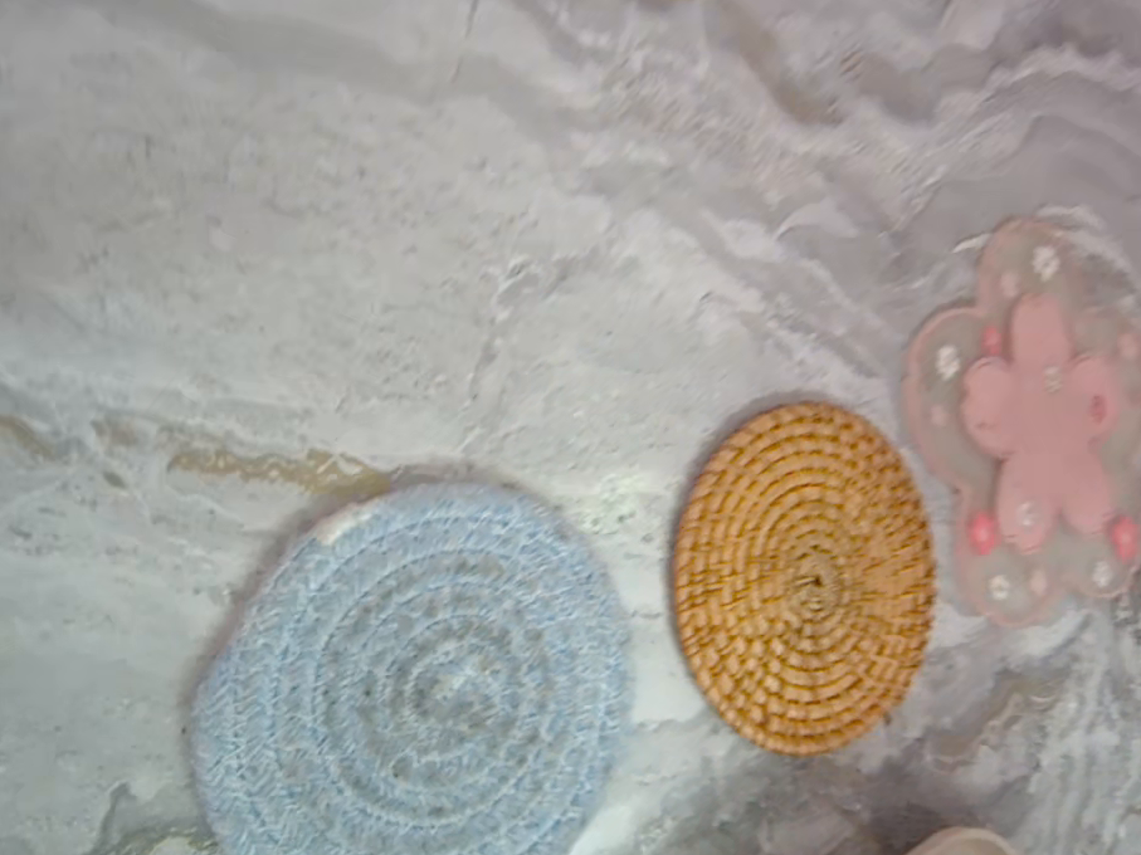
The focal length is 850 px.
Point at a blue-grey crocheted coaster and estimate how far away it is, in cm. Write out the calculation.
Pixel: (418, 685)
Edge pixels: (257, 595), (583, 826)
Size in pixels = √((583 - 257)² + (826 - 595)²) = 400 px
Physical size ≈ 10.3 cm
Depth = focal length × physical size / size in pixels = 850 × 10.3 / 400 = 21.9 cm
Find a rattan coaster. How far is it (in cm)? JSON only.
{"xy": [804, 550], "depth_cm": 27.9}
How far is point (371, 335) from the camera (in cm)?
21.7
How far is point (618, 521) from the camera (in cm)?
25.1
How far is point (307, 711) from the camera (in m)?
0.20
